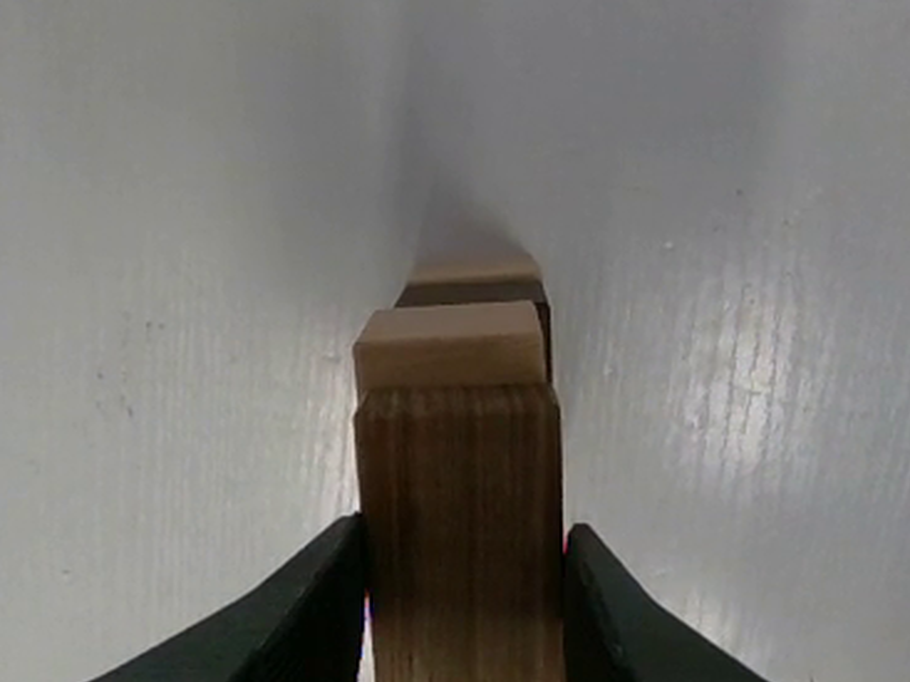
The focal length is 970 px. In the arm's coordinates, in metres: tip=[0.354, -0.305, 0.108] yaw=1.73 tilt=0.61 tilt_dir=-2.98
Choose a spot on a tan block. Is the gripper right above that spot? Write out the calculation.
Tan block: pixel (459, 469)
Where the gripper would land: (461, 540)
Error right in the picture ≈ 0.000 m
Error up in the picture ≈ 0.012 m
Picture right, in the arm's axes = (cos(yaw), sin(yaw)) = (cos(1.73), sin(1.73)) = (-0.159, 0.987)
Picture up, in the arm's axes = (-sin(yaw), cos(yaw)) = (-0.987, -0.159)
Move = error right × picture right + error up × picture up = 0.000 × (-0.159, 0.987) + 0.012 × (-0.987, -0.159) = (-0.012, -0.002) m
New position = tip + move = (0.354, -0.305) + (-0.012, -0.002) = (0.342, -0.307) m
Distance to move = √((-0.012)² + (-0.002)²) = 0.012 m
Lined up (within 0.02 m)? 0.012 < 0.02, so yes
